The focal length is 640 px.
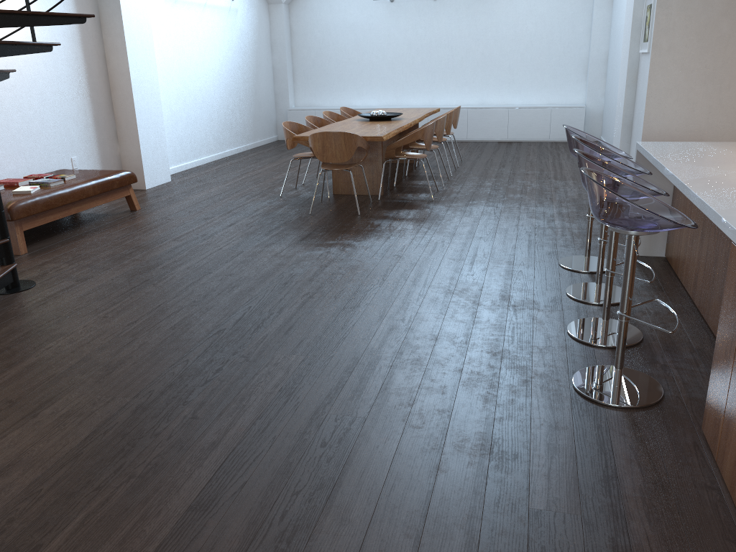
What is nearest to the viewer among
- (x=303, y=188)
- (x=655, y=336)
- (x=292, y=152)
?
(x=655, y=336)

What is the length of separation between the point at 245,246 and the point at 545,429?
342 centimetres

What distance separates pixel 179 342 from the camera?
11.8ft

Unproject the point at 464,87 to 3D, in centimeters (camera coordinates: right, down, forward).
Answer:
(182, -355, 1201)

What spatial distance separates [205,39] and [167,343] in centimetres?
766

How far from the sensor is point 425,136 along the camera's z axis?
270 inches

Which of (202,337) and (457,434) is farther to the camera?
(202,337)

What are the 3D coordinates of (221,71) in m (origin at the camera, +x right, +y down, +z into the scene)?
(-2.41, -3.36, 10.46)

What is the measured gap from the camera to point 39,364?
337cm

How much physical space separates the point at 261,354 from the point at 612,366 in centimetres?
179

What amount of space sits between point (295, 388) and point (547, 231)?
3366 mm

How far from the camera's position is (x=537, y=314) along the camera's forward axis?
3.84 metres

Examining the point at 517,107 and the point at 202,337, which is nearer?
the point at 202,337

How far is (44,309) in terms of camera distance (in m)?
4.15

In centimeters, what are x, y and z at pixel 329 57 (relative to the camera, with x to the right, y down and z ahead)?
(-75, -426, 1246)

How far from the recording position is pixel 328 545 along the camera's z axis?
2057 millimetres

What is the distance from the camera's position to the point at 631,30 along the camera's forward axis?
621 cm

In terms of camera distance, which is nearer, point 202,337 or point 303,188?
point 202,337

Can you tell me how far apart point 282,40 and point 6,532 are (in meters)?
11.5

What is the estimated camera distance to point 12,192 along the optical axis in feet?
18.4

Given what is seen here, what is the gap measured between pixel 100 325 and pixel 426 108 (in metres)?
7.07

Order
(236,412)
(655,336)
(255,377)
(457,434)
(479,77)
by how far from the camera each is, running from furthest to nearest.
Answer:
(479,77) > (655,336) > (255,377) > (236,412) > (457,434)

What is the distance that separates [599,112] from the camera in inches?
445
